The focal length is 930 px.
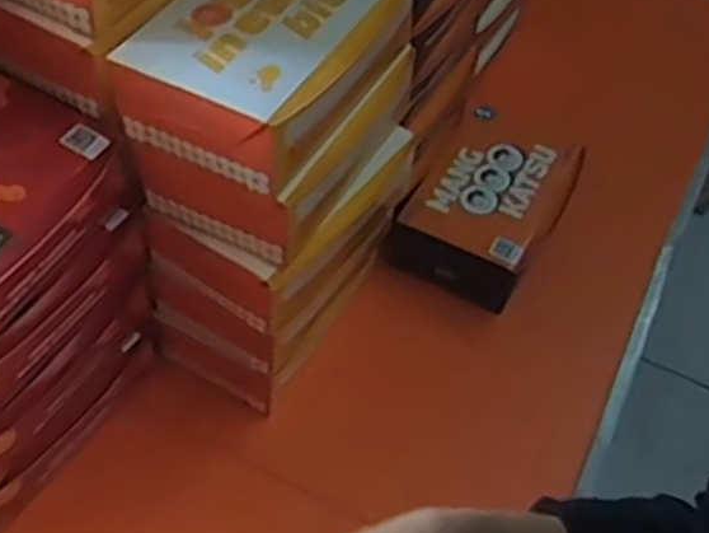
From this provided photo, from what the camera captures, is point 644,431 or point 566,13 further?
point 644,431

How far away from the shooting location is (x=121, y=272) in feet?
2.129

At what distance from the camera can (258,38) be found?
1.758 feet

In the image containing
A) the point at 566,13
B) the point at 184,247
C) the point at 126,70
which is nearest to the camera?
the point at 126,70

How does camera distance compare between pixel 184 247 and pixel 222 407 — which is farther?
pixel 222 407

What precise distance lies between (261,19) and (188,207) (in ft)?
0.425

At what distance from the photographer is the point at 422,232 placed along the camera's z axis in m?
0.793

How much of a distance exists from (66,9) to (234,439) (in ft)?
1.170

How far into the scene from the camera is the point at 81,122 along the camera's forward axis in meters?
0.583

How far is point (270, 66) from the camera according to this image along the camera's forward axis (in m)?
0.520

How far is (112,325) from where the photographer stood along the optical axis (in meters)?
0.670

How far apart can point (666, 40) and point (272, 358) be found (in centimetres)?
83.1

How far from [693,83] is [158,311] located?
0.901 m

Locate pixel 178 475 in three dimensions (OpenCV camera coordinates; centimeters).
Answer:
(-13.9, 16.4, 74.1)

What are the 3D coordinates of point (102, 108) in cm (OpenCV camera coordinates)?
(-15.5, -9.7, 57.4)

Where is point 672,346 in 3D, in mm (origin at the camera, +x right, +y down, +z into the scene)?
(597, 150, 1741)

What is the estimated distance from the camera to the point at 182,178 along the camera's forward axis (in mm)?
576

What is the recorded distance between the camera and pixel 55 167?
55.6 centimetres

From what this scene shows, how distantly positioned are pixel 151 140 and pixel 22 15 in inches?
4.07

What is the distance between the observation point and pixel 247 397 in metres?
0.750

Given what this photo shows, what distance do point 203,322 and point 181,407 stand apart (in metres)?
0.095

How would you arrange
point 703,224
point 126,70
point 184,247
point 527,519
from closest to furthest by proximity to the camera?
point 527,519, point 126,70, point 184,247, point 703,224

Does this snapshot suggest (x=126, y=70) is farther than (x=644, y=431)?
No
